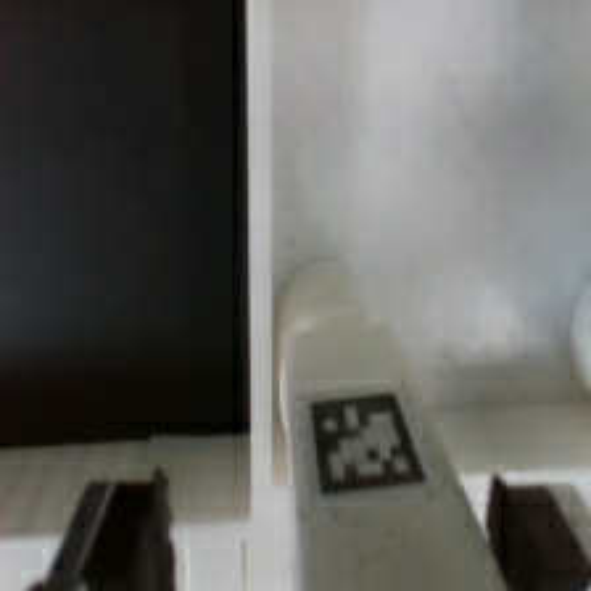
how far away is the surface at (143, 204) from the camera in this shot 139 mm.
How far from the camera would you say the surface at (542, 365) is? 162 mm.
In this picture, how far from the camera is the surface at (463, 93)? 139 mm.
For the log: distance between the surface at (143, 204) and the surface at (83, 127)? 22 mm.
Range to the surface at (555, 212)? 151 mm.
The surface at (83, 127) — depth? 132 mm.
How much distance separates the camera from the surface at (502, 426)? 154 mm.
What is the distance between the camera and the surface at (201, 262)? 145 mm.
